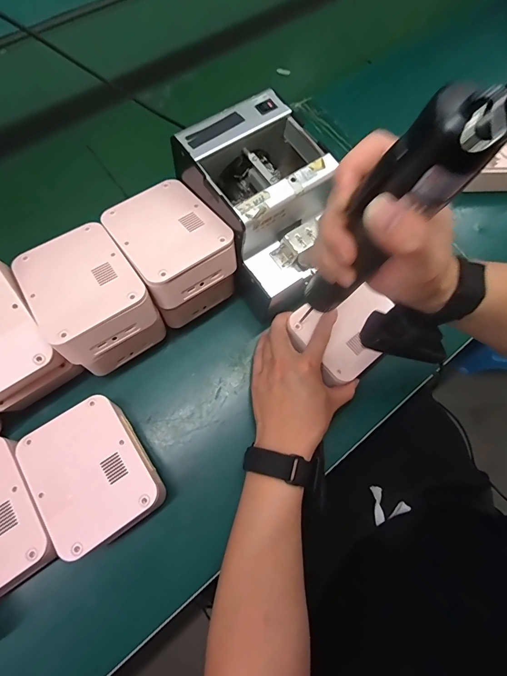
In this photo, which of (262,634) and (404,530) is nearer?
(262,634)

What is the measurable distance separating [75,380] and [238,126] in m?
0.333

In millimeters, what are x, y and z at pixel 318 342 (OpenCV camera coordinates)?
(69, 5, 379)

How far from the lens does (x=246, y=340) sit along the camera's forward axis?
45.2 cm

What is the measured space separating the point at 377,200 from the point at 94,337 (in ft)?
0.879

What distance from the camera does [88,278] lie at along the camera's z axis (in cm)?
34.5

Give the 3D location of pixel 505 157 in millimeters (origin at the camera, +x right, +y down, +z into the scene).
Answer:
(362, -258, 515)

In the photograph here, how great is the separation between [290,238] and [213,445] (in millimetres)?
248

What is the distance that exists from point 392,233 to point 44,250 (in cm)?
33.8

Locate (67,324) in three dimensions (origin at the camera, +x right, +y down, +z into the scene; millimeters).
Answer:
(-166, -12, 320)

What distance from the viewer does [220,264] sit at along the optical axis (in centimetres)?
36.5

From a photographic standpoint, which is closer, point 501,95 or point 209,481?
point 501,95

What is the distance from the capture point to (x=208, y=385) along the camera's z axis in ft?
1.419

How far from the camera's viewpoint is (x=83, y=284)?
34.1 cm

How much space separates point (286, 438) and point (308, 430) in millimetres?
22

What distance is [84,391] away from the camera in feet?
1.367

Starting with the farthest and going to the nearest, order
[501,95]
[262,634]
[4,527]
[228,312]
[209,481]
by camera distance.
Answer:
1. [228,312]
2. [209,481]
3. [4,527]
4. [262,634]
5. [501,95]

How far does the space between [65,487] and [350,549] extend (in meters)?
0.335

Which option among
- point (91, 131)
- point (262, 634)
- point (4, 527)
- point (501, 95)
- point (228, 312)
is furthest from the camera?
point (91, 131)

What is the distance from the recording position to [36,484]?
1.115 ft

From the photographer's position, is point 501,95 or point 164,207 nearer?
point 501,95

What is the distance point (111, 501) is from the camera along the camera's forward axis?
337 millimetres

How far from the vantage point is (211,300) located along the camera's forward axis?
434mm
